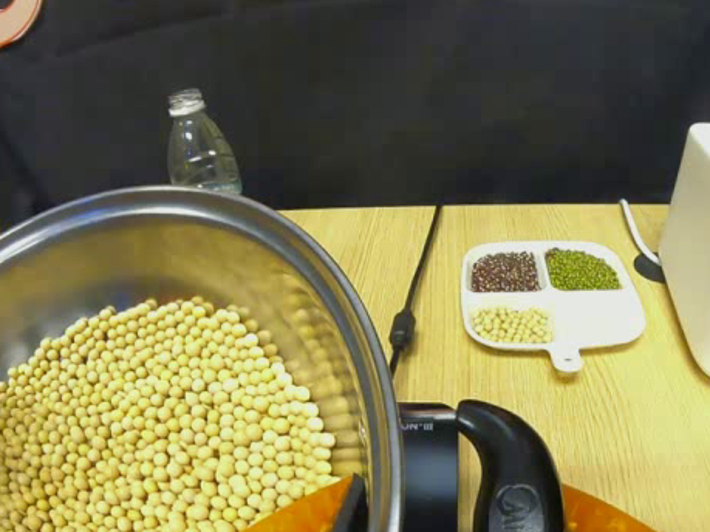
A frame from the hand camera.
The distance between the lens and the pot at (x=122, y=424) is 0.192m.
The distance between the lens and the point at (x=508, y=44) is 0.543m.
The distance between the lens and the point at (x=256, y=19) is 0.573m.
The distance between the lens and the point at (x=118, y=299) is 0.246m.
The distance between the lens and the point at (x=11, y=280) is 0.223m.
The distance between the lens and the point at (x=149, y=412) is 0.198m.
